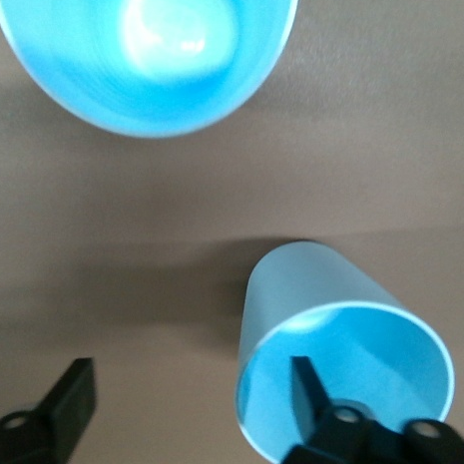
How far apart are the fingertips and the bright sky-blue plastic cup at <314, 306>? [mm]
Approximately 68 millimetres.

